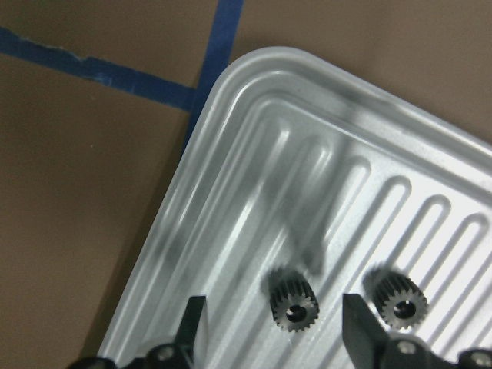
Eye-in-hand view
hand lateral shift for the white-silver ribbed tray @ (x=254, y=154) ... left: 0.9 cm
depth at the white-silver ribbed tray @ (x=254, y=154) ... 15.3 cm
